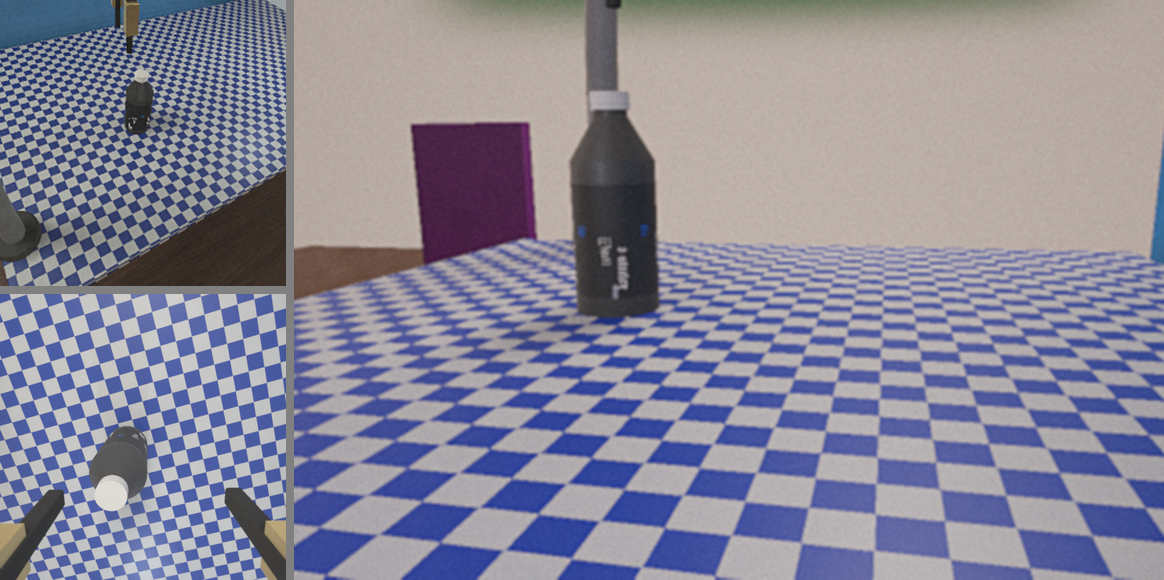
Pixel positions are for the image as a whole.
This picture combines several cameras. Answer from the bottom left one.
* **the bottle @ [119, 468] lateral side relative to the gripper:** left
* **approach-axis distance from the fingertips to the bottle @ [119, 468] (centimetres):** 9
